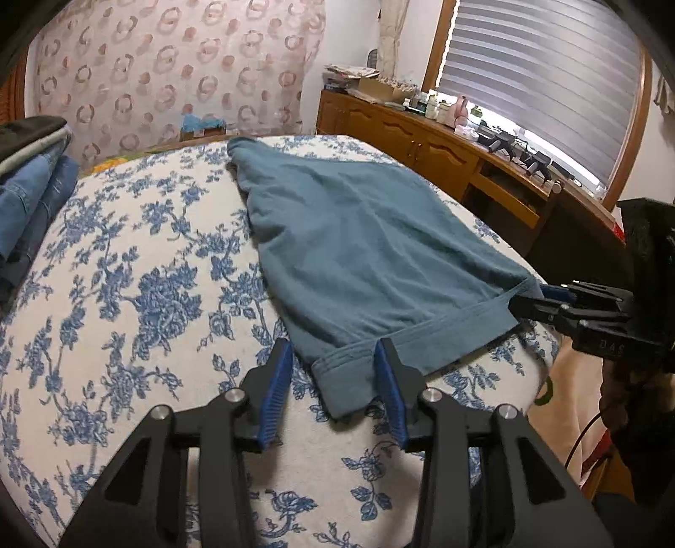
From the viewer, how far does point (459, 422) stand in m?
0.062

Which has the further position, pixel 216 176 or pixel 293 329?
pixel 216 176

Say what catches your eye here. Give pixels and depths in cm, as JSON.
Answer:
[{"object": "teal-blue soft cotton pants", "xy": [363, 253], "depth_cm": 18.3}, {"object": "blue-and-white floral cover", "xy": [127, 304], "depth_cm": 12.5}]

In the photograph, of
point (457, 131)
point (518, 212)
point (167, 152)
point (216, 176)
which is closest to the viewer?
point (216, 176)

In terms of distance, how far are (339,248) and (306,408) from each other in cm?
11.0

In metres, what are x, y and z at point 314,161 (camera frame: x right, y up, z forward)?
(-0.026, 0.146, 0.295)

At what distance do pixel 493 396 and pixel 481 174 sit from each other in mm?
1238

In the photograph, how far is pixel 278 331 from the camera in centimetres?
13.9

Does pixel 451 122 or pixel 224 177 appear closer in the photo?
pixel 224 177

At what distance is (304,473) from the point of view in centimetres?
9.0

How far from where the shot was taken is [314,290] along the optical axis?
151 millimetres

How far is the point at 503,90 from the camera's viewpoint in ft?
3.403

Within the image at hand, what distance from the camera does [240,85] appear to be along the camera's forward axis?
144.1 cm

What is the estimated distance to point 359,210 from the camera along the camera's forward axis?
221mm

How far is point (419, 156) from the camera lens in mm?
1305

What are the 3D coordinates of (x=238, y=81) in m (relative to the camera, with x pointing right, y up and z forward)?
(-0.726, 1.483, 1.406)

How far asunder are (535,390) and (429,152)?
140.5 centimetres

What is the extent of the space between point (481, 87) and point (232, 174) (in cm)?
182.2
